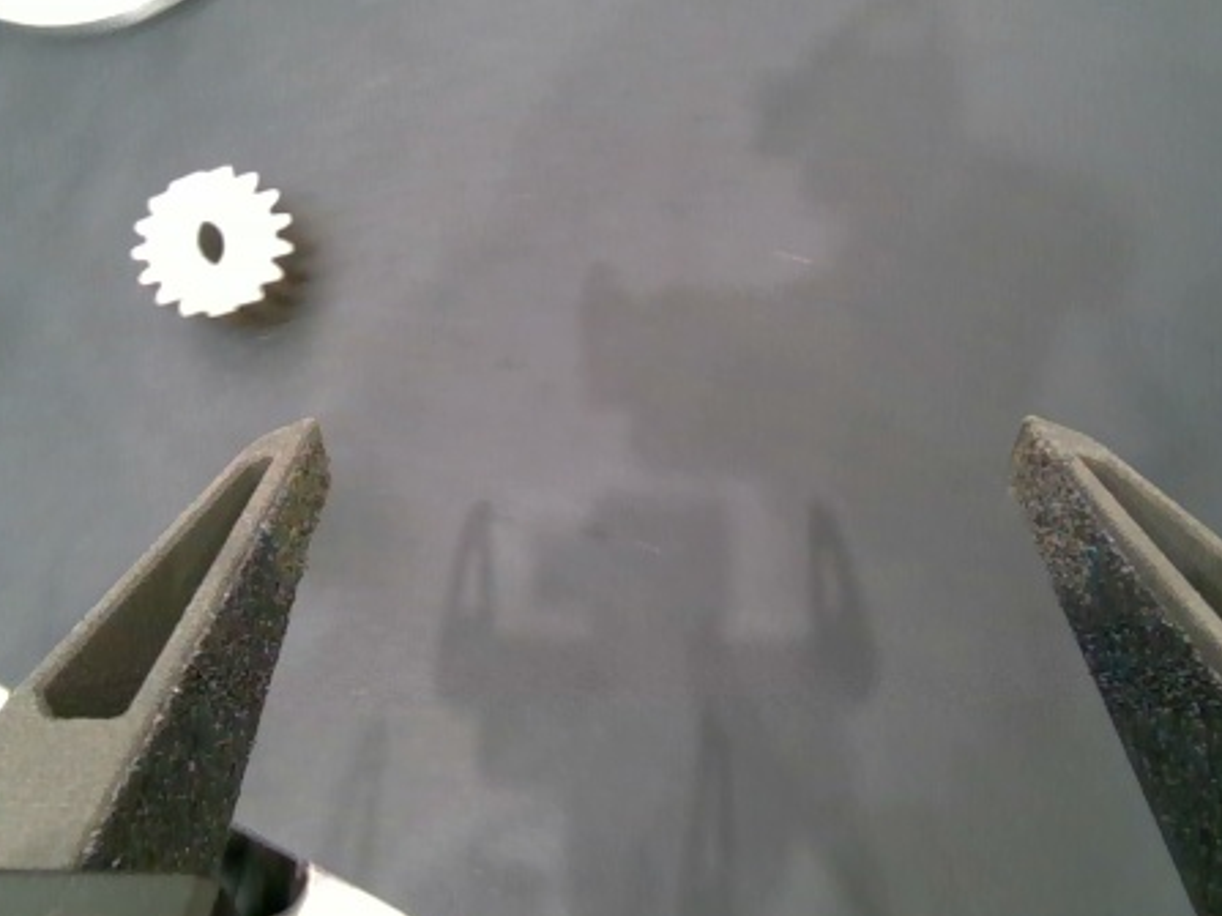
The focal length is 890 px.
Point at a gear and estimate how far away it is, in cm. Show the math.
Position in the image: (211, 250)
Edges: (147, 264), (292, 216)
Size in the image = √((292 − 147)² + (264 − 216)²) = 153 px
True size ≈ 4.6 cm
Depth = focal length × true size / size in the image = 890 × 4.6 / 153 = 26.8 cm
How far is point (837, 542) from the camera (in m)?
0.269
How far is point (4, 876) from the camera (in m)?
0.061
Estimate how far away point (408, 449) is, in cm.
27.8
